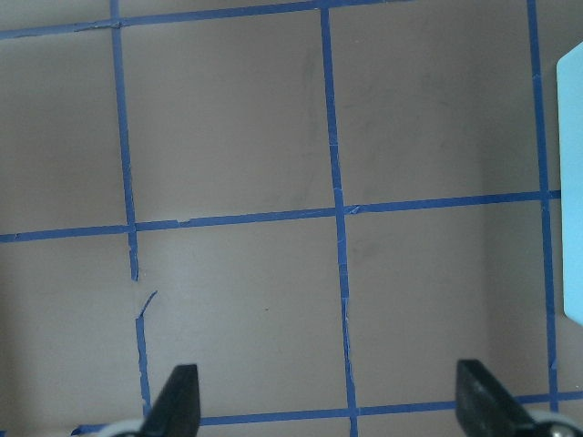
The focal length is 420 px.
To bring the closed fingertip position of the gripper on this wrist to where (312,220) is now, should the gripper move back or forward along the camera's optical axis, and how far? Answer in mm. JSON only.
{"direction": "forward", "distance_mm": 337}

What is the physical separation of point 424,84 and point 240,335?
36.6cm

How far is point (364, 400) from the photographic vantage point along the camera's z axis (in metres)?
0.505

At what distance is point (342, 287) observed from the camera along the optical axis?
19.65 inches

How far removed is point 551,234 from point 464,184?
118 millimetres

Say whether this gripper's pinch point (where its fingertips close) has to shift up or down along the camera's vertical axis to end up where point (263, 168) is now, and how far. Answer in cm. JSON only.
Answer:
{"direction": "up", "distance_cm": 11.5}

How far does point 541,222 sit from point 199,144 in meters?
0.410

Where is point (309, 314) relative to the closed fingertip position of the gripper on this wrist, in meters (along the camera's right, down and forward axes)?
(0.004, 0.058, 0.342)

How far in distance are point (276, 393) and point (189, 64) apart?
40.4 centimetres

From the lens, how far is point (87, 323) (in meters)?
0.506

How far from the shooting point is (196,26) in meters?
0.489

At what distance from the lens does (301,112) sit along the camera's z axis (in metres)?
0.491

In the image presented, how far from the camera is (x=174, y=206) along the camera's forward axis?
49.8 cm

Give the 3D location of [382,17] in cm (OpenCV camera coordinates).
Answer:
(9.8, -22.8, 48.4)

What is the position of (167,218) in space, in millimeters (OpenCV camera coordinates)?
(-154, 4, 499)

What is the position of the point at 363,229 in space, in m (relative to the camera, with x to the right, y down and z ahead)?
(0.079, 0.017, 0.496)

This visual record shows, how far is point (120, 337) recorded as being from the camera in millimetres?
506

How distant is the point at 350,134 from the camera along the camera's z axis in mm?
491

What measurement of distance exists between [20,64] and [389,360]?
56.1 centimetres

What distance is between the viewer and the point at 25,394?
51.2 centimetres

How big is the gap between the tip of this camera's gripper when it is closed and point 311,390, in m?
0.376

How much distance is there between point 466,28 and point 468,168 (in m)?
0.161
